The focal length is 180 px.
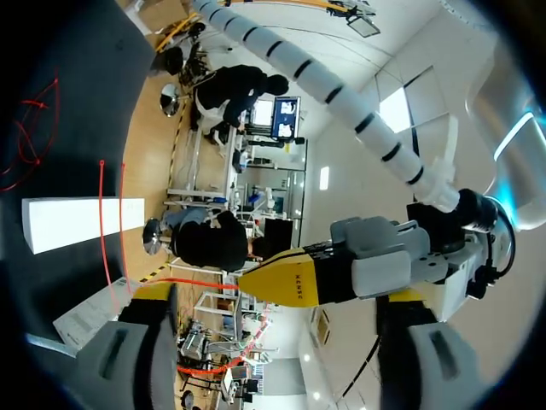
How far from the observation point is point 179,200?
2.011m

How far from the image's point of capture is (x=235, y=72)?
3.724 ft

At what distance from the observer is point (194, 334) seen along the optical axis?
6.452ft

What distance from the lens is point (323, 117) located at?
13.295 ft

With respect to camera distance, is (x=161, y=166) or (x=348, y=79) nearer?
(x=161, y=166)

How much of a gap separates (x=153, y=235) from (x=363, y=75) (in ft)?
11.923

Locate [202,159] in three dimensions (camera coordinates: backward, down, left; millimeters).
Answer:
(-2805, -848, 1283)

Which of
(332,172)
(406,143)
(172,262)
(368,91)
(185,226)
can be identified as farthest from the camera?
(332,172)

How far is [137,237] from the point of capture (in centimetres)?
123.9

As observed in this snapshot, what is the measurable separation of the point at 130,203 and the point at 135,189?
51.24 inches

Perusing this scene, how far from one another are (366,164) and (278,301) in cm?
295.5

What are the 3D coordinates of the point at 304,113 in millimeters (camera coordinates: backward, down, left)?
(-3909, -2330, -663)

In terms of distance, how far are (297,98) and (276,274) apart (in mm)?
2457

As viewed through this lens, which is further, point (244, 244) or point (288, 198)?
point (288, 198)

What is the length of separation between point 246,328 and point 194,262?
412.3 cm

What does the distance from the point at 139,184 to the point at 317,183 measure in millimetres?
4686

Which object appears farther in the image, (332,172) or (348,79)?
(332,172)

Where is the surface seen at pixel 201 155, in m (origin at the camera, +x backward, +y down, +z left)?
(-2.741, -0.890, 1.275)

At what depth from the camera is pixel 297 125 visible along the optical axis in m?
2.098

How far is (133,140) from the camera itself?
1.027 meters

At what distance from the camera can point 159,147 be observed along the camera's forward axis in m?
1.465

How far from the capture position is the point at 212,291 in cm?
362.4

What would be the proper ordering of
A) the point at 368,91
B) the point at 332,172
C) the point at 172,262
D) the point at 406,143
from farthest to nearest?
the point at 332,172 → the point at 368,91 → the point at 172,262 → the point at 406,143
